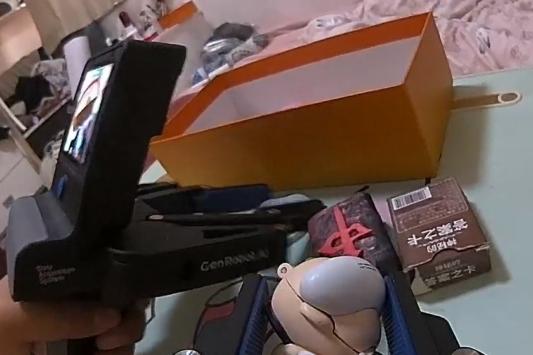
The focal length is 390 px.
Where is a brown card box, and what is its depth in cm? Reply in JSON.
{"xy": [439, 234], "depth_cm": 17.0}
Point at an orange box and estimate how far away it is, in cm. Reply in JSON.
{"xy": [348, 108], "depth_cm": 21.8}
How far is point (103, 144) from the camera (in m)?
0.107
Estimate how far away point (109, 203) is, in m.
0.111
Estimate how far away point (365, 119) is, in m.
0.220
